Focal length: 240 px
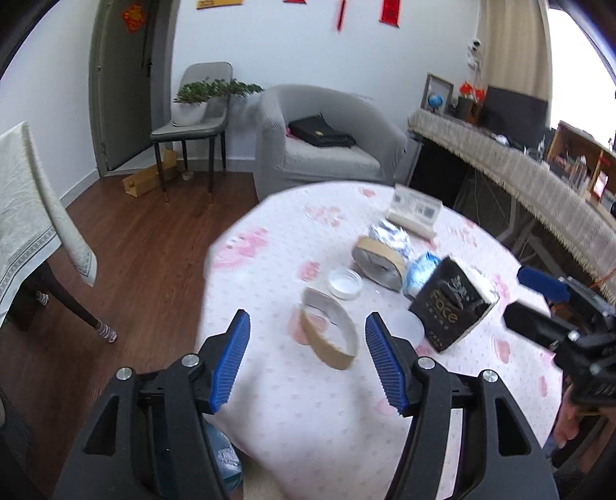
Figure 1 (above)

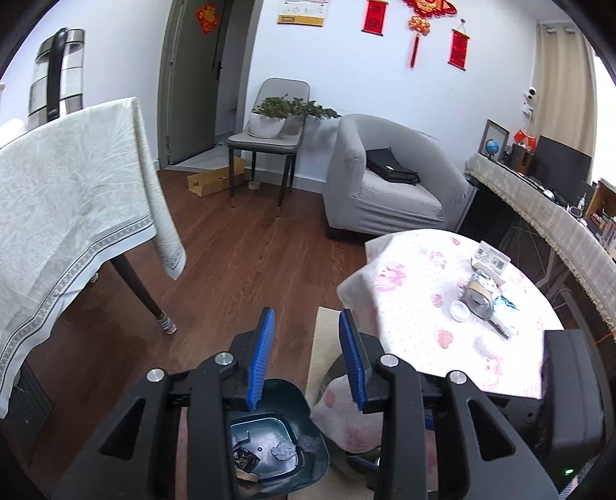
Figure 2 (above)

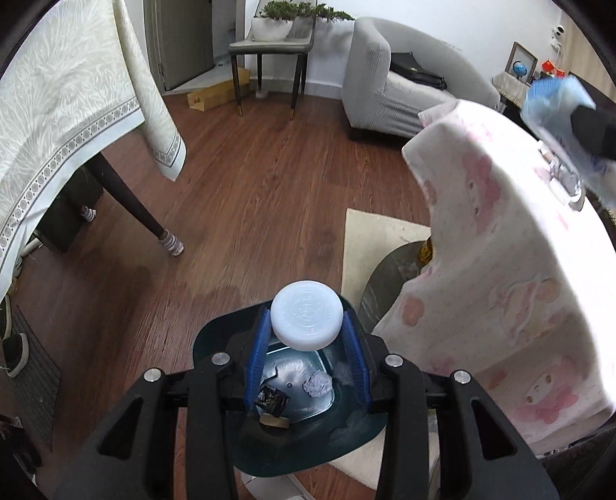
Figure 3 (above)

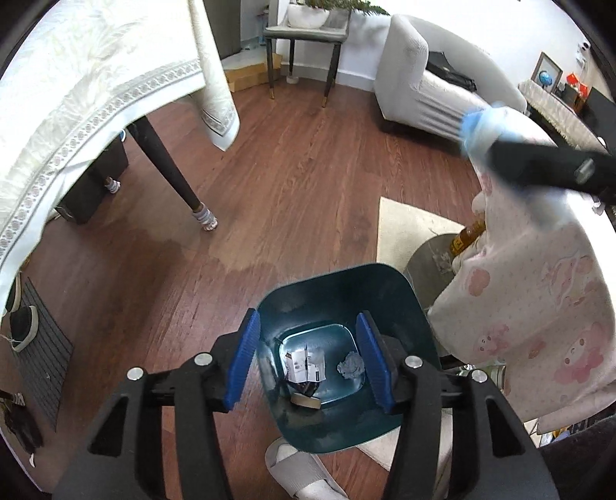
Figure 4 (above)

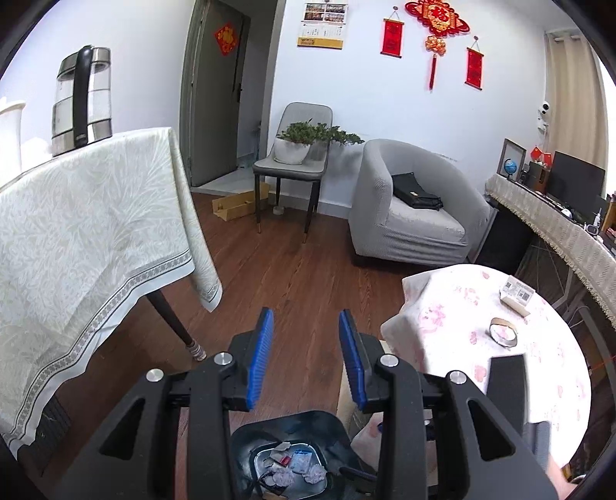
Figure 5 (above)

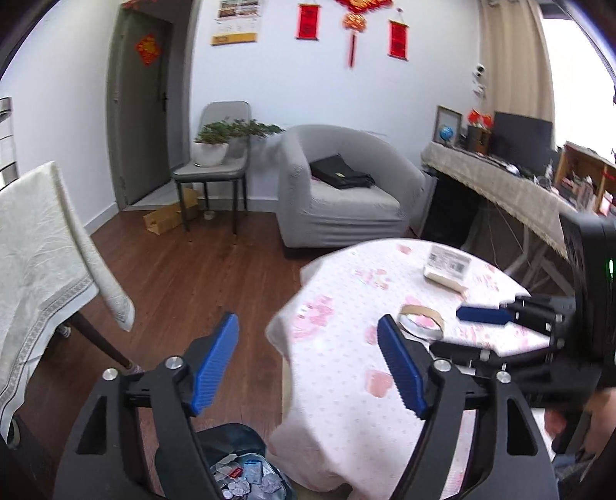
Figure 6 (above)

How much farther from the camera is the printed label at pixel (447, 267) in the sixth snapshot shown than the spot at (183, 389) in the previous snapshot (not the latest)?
286 mm
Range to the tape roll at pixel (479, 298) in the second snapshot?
265 mm
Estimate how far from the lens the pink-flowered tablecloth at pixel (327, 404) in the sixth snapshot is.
182 mm
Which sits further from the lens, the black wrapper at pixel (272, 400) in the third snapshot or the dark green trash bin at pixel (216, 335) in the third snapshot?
the black wrapper
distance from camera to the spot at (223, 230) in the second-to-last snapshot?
1466 mm
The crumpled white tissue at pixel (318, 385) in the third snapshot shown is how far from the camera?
462 mm
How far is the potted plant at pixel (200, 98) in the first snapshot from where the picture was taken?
931 mm
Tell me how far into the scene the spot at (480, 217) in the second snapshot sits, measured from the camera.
1347 mm
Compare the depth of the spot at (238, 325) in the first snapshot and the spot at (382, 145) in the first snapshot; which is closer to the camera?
the spot at (238, 325) in the first snapshot
